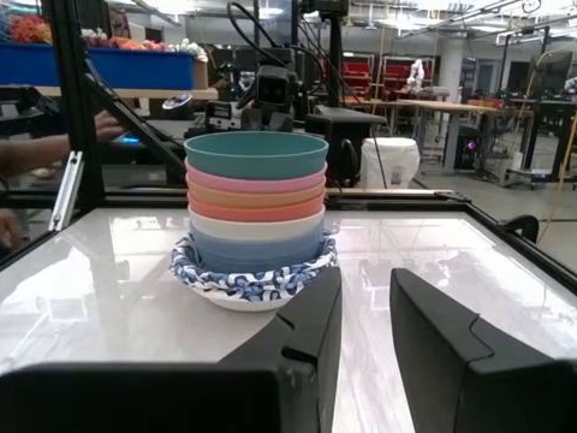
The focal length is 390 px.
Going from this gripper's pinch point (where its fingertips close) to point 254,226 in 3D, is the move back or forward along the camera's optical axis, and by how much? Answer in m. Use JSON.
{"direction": "forward", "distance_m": 0.283}

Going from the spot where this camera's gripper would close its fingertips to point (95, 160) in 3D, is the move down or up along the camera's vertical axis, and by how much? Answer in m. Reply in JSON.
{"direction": "up", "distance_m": 0.126}

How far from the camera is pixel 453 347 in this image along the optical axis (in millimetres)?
67

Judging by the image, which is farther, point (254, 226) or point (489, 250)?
point (489, 250)

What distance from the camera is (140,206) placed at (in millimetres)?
836

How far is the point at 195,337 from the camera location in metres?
0.399

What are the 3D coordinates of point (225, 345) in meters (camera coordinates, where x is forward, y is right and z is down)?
(0.384, -0.060, 0.125)

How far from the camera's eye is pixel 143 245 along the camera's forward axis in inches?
25.06

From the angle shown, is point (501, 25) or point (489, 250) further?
point (501, 25)

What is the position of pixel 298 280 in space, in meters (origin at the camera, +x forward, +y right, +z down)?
(0.409, 0.012, 0.067)

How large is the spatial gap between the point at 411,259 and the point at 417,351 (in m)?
0.532

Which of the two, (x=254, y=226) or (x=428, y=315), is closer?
(x=428, y=315)

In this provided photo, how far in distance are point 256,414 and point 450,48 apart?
586.4 centimetres

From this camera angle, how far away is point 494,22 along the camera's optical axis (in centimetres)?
488.2

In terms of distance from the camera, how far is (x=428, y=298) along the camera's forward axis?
0.083m

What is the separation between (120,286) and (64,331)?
0.099 metres

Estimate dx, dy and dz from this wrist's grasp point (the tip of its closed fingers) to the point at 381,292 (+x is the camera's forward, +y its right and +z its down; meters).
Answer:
(0.382, 0.098, 0.079)

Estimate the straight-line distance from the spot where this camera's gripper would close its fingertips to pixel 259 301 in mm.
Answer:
307

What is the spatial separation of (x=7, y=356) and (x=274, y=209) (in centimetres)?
27.3

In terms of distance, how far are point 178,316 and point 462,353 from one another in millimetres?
407

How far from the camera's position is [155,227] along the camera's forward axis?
720mm

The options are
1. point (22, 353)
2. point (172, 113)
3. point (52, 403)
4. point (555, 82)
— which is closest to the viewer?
point (52, 403)

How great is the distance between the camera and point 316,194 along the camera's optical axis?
0.418 meters

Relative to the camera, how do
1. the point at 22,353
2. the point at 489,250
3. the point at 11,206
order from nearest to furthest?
1. the point at 22,353
2. the point at 489,250
3. the point at 11,206

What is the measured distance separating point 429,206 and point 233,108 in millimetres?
494

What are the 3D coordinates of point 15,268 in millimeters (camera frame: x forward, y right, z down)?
(552, -362, 70)

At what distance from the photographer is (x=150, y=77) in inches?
91.66
